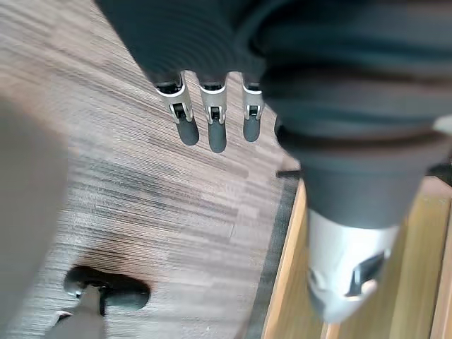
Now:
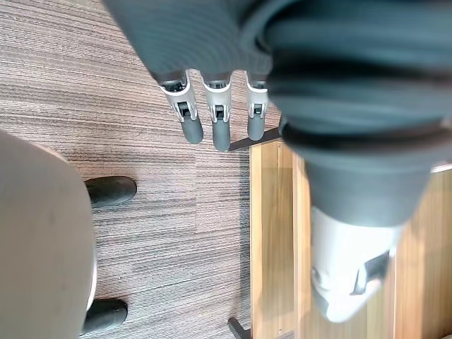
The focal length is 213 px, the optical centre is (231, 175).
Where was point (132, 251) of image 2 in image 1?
[173, 240]
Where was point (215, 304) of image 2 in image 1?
[223, 322]
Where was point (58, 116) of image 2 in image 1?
[159, 106]
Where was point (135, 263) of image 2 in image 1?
[171, 253]
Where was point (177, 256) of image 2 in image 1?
[207, 259]
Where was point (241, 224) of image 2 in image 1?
[269, 249]
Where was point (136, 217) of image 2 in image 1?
[187, 210]
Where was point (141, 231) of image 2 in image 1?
[187, 224]
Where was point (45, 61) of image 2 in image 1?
hidden
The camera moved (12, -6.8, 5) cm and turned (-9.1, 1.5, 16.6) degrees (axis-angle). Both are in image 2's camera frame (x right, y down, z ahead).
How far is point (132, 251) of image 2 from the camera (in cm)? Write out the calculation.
Match in image 1: (173, 240)
Lens distortion: small
With the camera's turn undone = (173, 240) rotated by (9.1, -1.5, -16.6) degrees = (185, 219)
Parallax in x = 185 − 132 = 53 px
Pixels from centre = 185 − 231 = -46 px
Depth = (focal length × move right − pixels from centre × move ahead) / parallax = (213 × 12 − (-46) × 5) / 53 = (2556 − (-230)) / 53 = 2786 / 53 = 52.6 cm
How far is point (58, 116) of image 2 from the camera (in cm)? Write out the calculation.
Match in image 1: (159, 106)
Lens distortion: small
With the camera's turn undone = (159, 106) rotated by (9.1, -1.5, -16.6) degrees = (125, 93)
Parallax in x = 125 − 58 = 67 px
Pixels from centre = 125 − 231 = -106 px
Depth = (focal length × move right − pixels from centre × move ahead) / parallax = (213 × 12 − (-106) × 5) / 67 = (2556 − (-530)) / 67 = 3086 / 67 = 46.1 cm
